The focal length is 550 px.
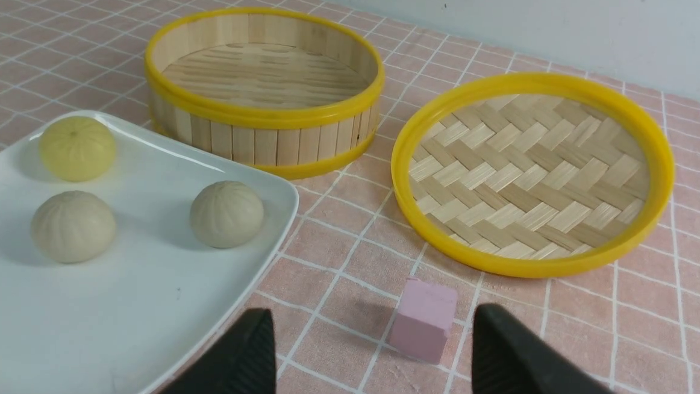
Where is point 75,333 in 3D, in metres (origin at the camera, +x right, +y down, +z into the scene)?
(-0.166, 0.083, 0.331)

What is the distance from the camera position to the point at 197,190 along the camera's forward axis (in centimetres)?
44.6

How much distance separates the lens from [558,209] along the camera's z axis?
1.471 ft

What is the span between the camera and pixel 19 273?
362 millimetres

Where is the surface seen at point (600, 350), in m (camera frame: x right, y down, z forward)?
(0.169, 0.104, 0.368)

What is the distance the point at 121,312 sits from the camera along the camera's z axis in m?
0.347

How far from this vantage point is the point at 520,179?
48.1 centimetres

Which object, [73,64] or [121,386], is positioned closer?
[121,386]

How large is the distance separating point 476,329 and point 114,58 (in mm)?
614

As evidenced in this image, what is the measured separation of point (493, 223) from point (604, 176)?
4.02 inches

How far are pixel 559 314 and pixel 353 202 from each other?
183mm

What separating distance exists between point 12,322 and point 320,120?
25.9cm

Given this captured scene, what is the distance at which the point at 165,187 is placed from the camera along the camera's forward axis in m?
0.445

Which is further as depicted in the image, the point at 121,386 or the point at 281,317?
the point at 281,317

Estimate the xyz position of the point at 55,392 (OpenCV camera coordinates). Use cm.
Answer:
(-16.2, 10.8, 30.0)

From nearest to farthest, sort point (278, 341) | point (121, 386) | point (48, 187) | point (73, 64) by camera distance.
point (121, 386) → point (278, 341) → point (48, 187) → point (73, 64)

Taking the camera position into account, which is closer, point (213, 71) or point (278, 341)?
point (278, 341)

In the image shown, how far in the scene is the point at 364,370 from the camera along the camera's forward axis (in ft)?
1.104

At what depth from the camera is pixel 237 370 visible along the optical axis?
0.290 ft

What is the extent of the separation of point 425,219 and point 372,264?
6.3cm

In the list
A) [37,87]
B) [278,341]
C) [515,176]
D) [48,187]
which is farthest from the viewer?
[37,87]

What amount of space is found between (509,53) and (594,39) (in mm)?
107

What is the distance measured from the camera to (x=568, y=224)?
43.4cm
